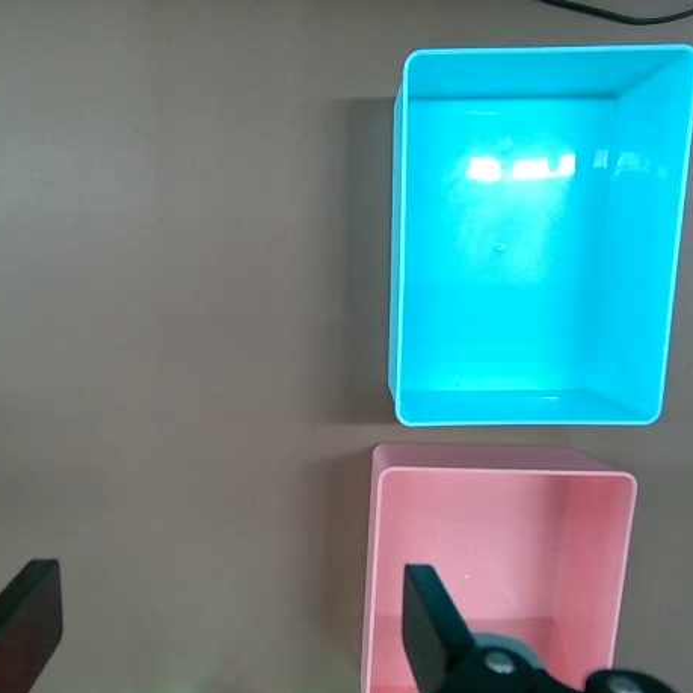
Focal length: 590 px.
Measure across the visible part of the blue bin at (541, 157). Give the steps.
True size ≈ 32.4 cm
Edges: (539, 423), (548, 49)
Size in the image = √((548 − 539)² + (423 − 49)²) = 374 px
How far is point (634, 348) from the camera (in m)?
0.552
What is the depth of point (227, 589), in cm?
67.7
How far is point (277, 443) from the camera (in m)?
0.643
